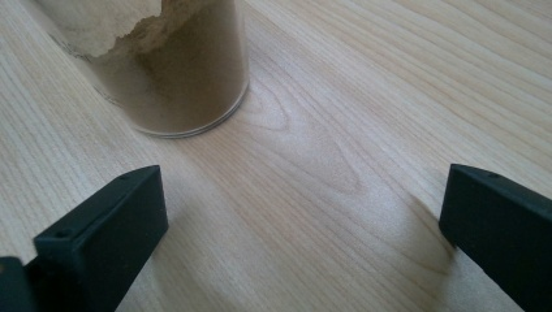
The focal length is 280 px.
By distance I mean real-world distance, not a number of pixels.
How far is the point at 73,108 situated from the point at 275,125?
0.315 feet

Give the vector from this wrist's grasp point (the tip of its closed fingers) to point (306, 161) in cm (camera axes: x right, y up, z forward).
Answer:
(0.5, 0.4, 1.2)

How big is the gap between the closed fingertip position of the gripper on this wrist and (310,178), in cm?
1.1

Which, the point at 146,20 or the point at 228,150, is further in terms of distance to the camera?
the point at 228,150

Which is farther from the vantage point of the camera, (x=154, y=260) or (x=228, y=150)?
(x=228, y=150)

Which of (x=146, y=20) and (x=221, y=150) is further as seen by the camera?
(x=221, y=150)

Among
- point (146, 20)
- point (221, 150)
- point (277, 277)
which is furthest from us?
point (221, 150)

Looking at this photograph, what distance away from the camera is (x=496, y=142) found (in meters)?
0.131

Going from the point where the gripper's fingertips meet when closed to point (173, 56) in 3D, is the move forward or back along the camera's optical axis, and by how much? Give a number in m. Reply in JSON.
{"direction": "back", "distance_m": 0.023}

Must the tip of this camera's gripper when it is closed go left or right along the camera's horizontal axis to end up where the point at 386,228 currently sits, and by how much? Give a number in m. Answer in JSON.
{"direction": "right", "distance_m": 0.035}

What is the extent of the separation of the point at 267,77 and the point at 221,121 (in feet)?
0.115

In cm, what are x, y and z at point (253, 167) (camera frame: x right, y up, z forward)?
(-1.0, -0.5, 12.2)

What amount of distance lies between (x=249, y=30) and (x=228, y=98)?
0.194ft

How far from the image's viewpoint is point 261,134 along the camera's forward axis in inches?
5.10

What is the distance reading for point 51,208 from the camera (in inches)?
4.38

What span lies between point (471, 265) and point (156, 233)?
4.45 inches

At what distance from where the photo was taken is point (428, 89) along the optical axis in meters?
0.145

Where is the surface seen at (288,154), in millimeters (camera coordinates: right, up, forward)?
(6, 1, 125)

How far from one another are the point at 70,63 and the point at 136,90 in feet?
0.261

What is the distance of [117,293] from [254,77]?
0.364 ft

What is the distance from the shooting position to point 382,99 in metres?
0.141

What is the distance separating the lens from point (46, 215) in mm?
110

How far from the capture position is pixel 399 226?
0.368 ft

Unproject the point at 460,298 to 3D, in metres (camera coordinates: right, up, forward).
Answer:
(0.066, -0.051, 0.101)

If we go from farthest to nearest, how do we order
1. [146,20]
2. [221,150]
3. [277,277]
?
[221,150] > [277,277] > [146,20]

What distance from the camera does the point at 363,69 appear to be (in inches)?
5.89

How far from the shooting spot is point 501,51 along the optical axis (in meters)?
0.159
